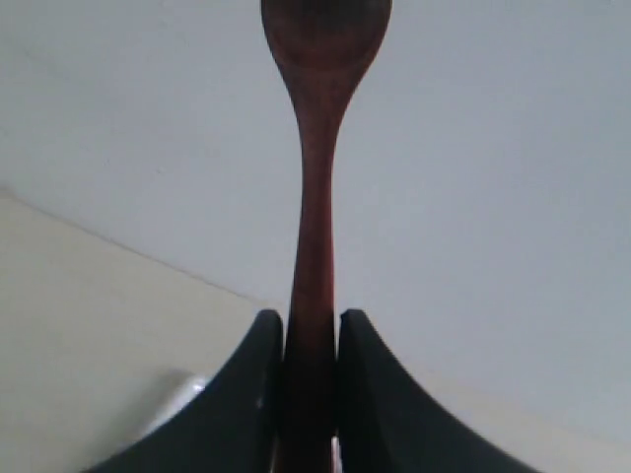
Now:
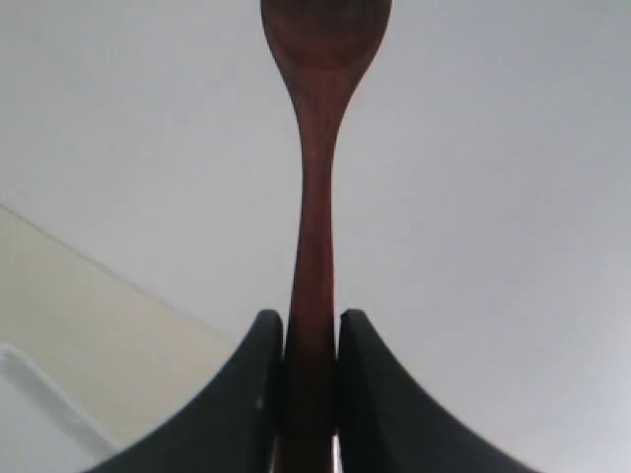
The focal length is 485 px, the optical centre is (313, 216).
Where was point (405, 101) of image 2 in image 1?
[481, 88]
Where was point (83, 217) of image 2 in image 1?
[242, 270]
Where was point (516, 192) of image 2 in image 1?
[629, 137]
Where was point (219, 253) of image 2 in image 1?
[357, 275]
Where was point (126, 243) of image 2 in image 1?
[280, 285]
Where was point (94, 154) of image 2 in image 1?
[238, 216]
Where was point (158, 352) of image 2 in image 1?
hidden
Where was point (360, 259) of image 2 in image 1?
[489, 247]
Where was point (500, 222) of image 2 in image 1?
[624, 171]
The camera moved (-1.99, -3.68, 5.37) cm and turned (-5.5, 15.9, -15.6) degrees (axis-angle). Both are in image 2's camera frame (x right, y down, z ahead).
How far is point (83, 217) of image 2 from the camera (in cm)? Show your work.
Same point in image 1: (242, 270)
Lens distortion: small
Without the rotation = (242, 270) rotated by (5.5, -15.9, 15.6) degrees = (90, 184)
Parallax in y = 184 − 217 = -33 px
Pixels from centre = 184 − 216 = -32 px
Depth = (focal length × move down − pixels from centre × move ahead) ÷ parallax = (485 × (-3.68) − (-32) × 5.37) ÷ (-33) = (-1784.8 − (-171.84)) ÷ (-33) = -1612.96 ÷ (-33) = 48.9 cm
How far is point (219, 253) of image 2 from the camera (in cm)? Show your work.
Same point in image 1: (357, 275)
Lens distortion: small
Without the rotation = (357, 275) rotated by (5.5, -15.9, 15.6) degrees = (212, 220)
Parallax in y = 220 − 253 = -33 px
Pixels from centre = 220 − 216 = 4 px
Depth = (focal length × move down − pixels from centre × move ahead) ÷ parallax = (485 × (-3.68) − 4 × 5.37) ÷ (-33) = (-1784.8 − 21.48) ÷ (-33) = -1806.28 ÷ (-33) = 54.7 cm
